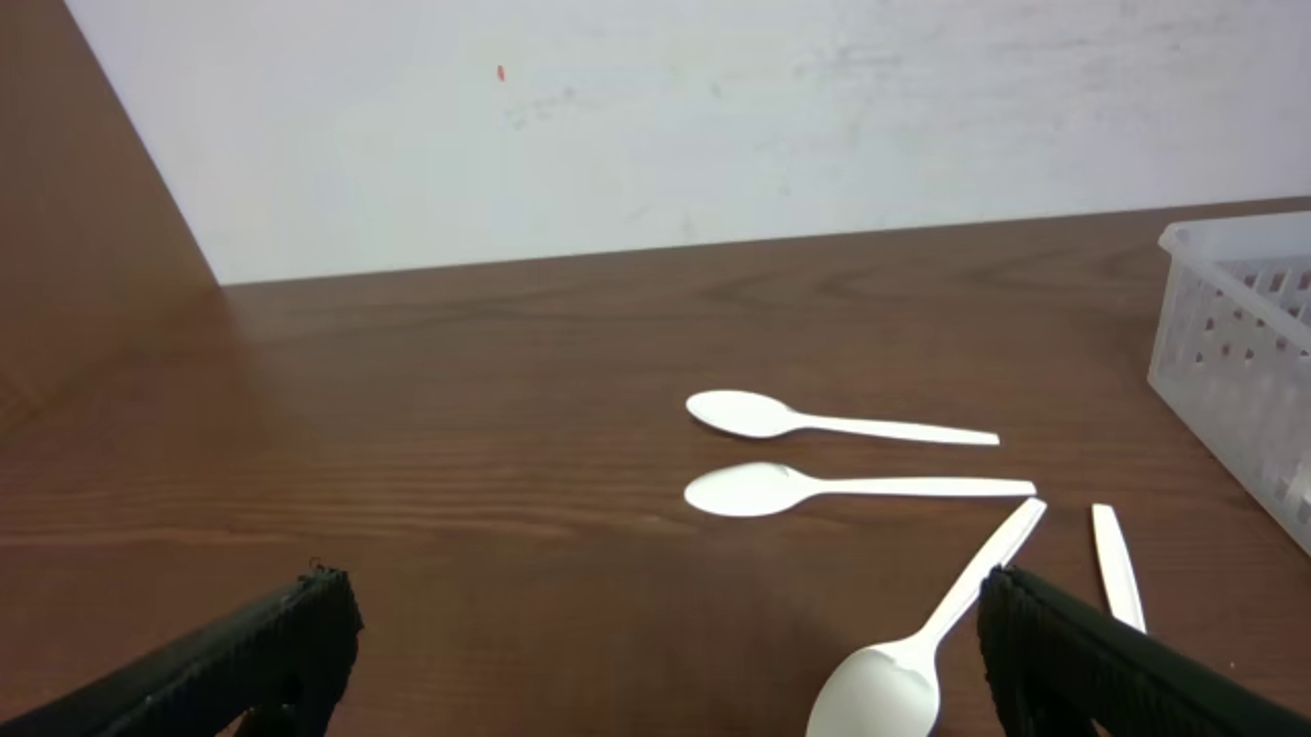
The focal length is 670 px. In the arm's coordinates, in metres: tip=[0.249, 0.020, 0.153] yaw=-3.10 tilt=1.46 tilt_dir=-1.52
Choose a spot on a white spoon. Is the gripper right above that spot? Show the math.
White spoon: at (881, 699)
Spot straight below the gripper: below the picture
Error right in the picture ≈ 0.063 m
Error up in the picture ≈ 0.076 m
Picture right, in the arm's axes = (cos(yaw), sin(yaw)) = (cos(-3.10), sin(-3.10)) = (-0.999, -0.042)
Picture up, in the arm's axes = (-sin(yaw), cos(yaw)) = (0.042, -0.999)
Move = error right · picture right + error up · picture up = 0.063 · (-0.999, -0.042) + 0.076 · (0.042, -0.999) = (-0.060, -0.079) m
New position = tip + move = (0.249, 0.020) + (-0.060, -0.079) = (0.189, -0.059) m
Length of the move = √((-0.060)² + (-0.079)²) = 0.099 m
Lined up (within 0.02 m)? 0.099 ≥ 0.02, so no
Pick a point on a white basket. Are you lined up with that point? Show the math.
White basket: at (1232, 357)
Spot straight below the gripper: below the picture
Error right in the picture ≈ 0.247 m
Error up in the picture ≈ 0.192 m
Picture right, in the arm's axes = (cos(yaw), sin(yaw)) = (cos(-3.10), sin(-3.10)) = (-0.999, -0.042)
Picture up, in the arm's axes = (-sin(yaw), cos(yaw)) = (0.042, -0.999)
Move = error right · picture right + error up · picture up = 0.247 · (-0.999, -0.042) + 0.192 · (0.042, -0.999) = (-0.239, -0.202) m
New position = tip + move = (0.249, 0.020) + (-0.239, -0.202) = (0.010, -0.182) m
Length of the move = √((-0.239)² + (-0.202)²) = 0.313 m
Lined up (within 0.02 m)? 0.313 ≥ 0.02, so no
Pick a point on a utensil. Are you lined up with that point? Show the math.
Utensil: at (1113, 551)
Spot straight below the gripper: below the picture
Error right in the picture ≈ 0.178 m
Error up in the picture ≈ 0.135 m
Picture right, in the arm's axes = (cos(yaw), sin(yaw)) = (cos(-3.10), sin(-3.10)) = (-0.999, -0.042)
Picture up, in the arm's axes = (-sin(yaw), cos(yaw)) = (0.042, -0.999)
Move = error right · picture right + error up · picture up = 0.178 · (-0.999, -0.042) + 0.135 · (0.042, -0.999) = (-0.172, -0.142) m
New position = tip + move = (0.249, 0.020) + (-0.172, -0.142) = (0.077, -0.122) m
Length of the move = √((-0.172)² + (-0.142)²) = 0.223 m
Lined up (within 0.02 m)? 0.223 ≥ 0.02, so no
